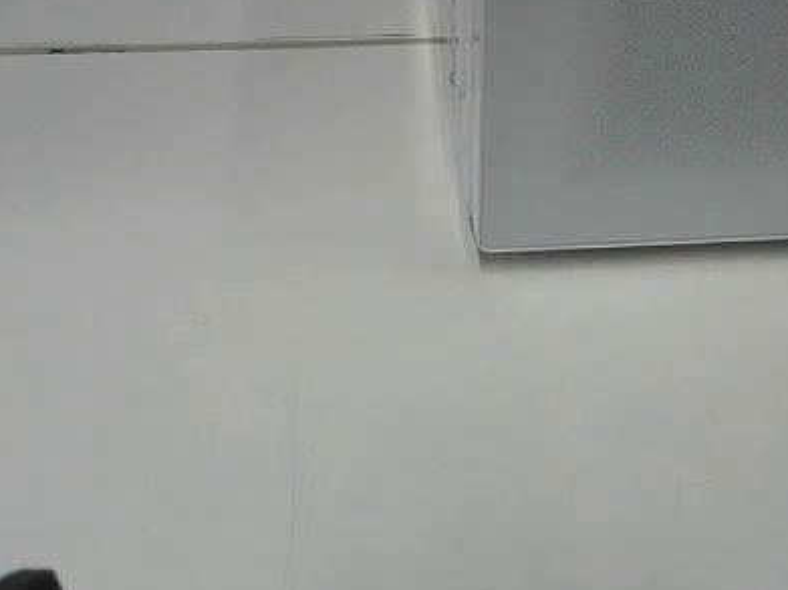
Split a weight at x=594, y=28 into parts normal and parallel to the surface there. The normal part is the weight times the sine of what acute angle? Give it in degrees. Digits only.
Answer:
0
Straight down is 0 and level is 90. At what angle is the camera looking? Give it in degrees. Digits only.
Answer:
47
